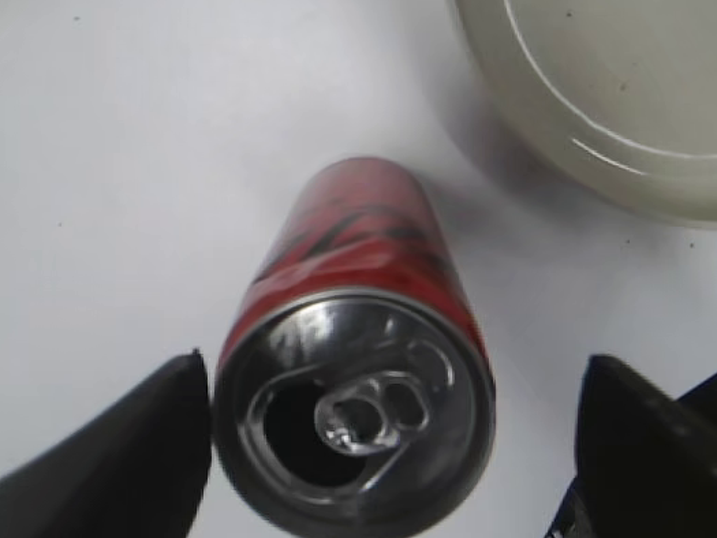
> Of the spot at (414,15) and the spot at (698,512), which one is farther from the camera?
The spot at (414,15).
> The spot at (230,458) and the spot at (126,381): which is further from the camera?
The spot at (126,381).
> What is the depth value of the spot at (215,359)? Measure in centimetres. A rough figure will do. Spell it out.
Twenty-nine centimetres.
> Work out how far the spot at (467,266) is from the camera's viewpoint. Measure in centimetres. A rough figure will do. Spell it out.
Twenty-seven centimetres.
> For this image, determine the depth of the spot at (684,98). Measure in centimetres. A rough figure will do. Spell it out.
Twenty-four centimetres.
